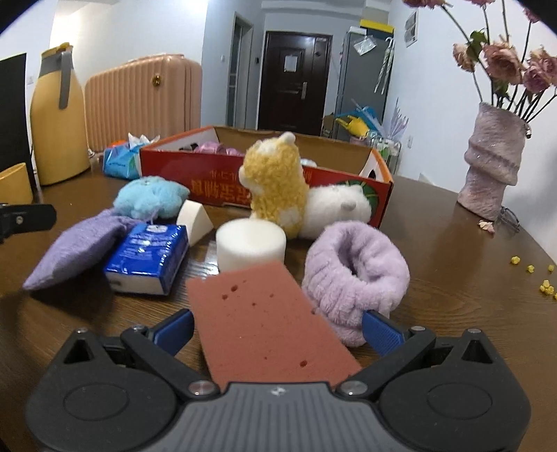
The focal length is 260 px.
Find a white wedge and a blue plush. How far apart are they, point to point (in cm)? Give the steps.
White wedge: at (194, 219), depth ≈ 23.9 cm
Blue plush: at (149, 199), depth ≈ 26.1 cm
Gap in the image plane ≈ 7.0 cm
Depth gap = 26.1 - 23.9 = 2.2 cm
Total distance = sqrt(gap in the image plane^2 + depth gap^2) = sqrt(7.0^2 + 2.2^2) = 7.3 cm
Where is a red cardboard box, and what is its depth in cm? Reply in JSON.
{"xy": [348, 162], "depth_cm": 45.8}
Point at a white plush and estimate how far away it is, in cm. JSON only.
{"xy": [337, 204], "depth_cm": 23.3}
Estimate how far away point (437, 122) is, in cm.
109.9
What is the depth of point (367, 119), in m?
2.16
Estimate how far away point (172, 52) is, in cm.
202.9
